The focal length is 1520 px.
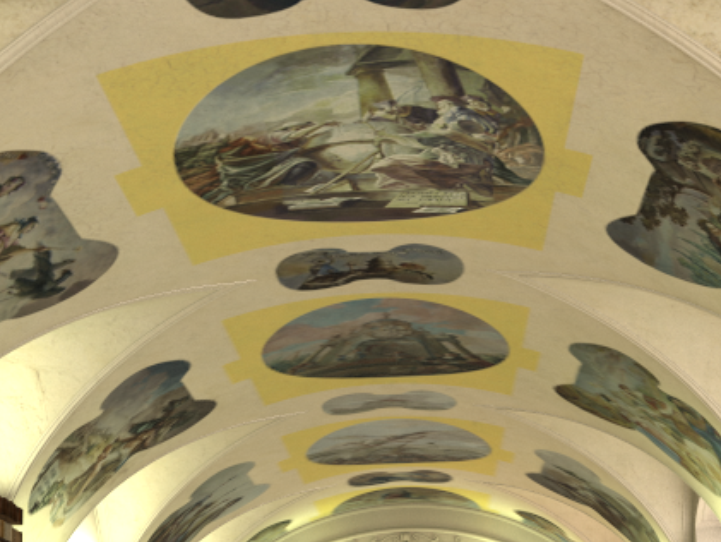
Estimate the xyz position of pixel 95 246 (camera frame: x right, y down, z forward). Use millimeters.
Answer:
(-2901, -259, 16828)

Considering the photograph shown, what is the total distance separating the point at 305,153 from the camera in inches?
630

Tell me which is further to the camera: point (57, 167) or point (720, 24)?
point (57, 167)

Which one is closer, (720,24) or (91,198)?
(720,24)

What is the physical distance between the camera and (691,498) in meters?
28.1

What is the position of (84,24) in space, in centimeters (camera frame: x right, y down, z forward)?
(-223, -197, 1261)

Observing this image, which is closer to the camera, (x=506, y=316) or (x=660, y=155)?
(x=660, y=155)

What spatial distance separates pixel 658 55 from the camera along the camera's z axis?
12870mm

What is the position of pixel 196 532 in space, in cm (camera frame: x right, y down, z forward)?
(-348, 553, 3193)

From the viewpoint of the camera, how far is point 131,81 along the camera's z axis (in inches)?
541

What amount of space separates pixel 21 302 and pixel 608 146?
22.1 ft

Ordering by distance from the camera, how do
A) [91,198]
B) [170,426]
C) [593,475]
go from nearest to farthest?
[91,198]
[170,426]
[593,475]

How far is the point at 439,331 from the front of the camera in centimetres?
2267

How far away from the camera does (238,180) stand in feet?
53.9

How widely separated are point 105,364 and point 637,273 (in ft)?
24.0

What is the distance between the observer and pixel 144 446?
2456cm

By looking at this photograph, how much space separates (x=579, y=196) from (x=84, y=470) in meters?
10.2

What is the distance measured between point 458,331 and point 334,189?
238 inches

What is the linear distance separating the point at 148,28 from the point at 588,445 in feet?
54.7

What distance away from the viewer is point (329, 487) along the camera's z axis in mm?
34823

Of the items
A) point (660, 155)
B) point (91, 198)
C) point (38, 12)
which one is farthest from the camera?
point (91, 198)

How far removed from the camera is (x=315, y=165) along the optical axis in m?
16.3

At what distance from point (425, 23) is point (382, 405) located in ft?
49.3
